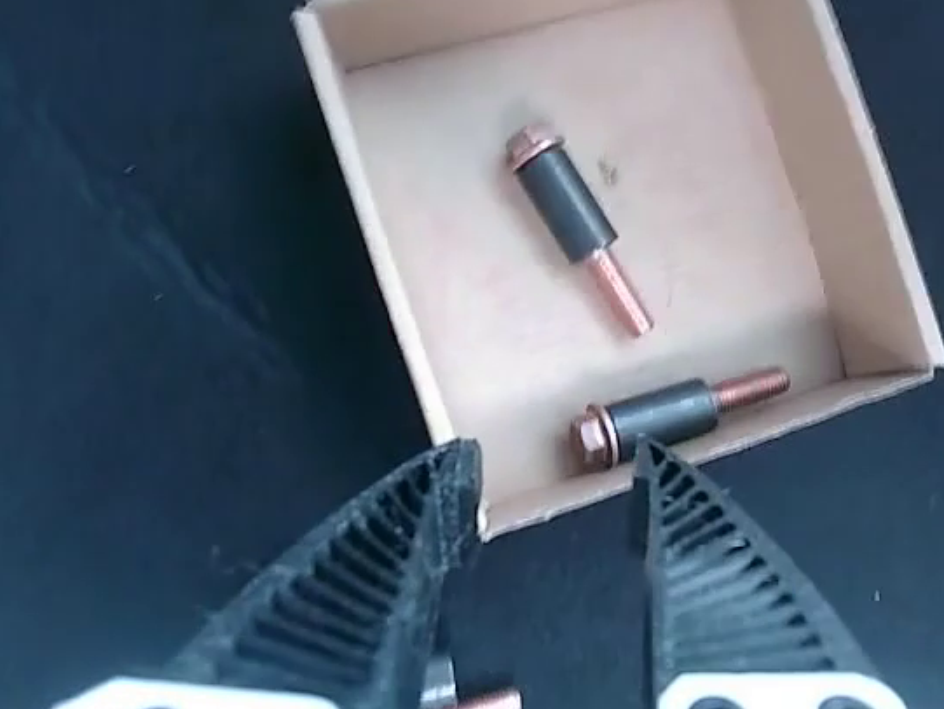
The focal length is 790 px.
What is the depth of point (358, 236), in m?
0.27
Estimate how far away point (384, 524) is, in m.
0.11
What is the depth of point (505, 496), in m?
0.25
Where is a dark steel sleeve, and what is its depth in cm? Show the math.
Position in the image: (559, 192)
Endpoints: (536, 155), (595, 250)
Size in pixels = sqrt((595 - 536)**2 + (250 - 155)**2) = 112 px
True size ~ 3.6 cm
Distance from the camera = focal length * true size / size in pixels = 790 * 3.6 / 112 = 25.4 cm
